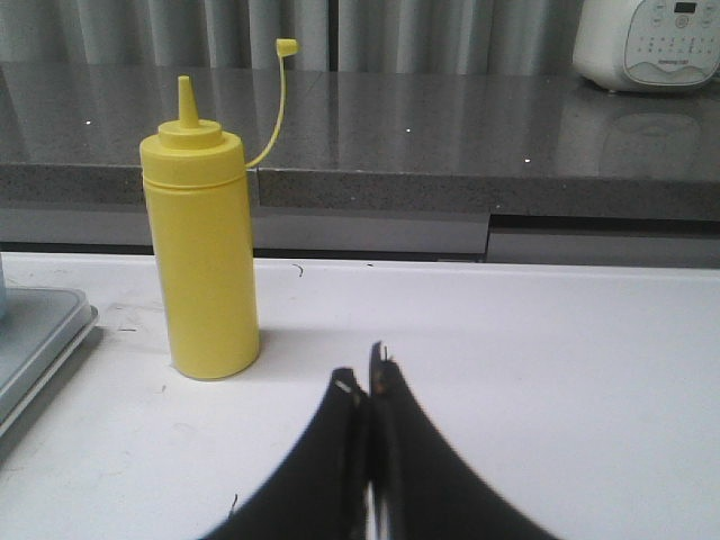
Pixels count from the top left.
(1) To set a sponge in the same half of the image as the bottle near [194, 160], should the robot put it in the left or right half?
Solution: left
(2) Is the strip of image to the left of the scale near [46, 323] wider than the strip to its right?
Solution: no
